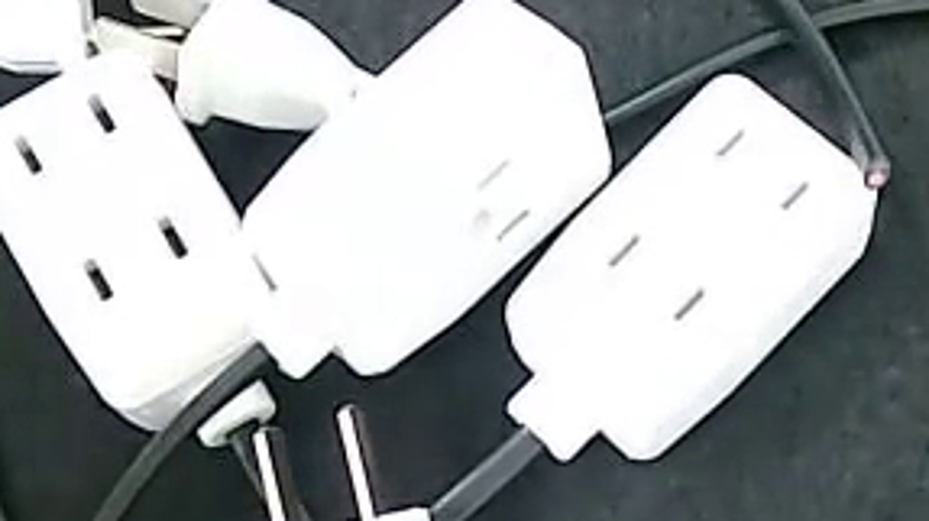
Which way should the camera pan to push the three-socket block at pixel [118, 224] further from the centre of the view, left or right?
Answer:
right
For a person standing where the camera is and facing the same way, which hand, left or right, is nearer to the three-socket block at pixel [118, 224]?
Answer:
left
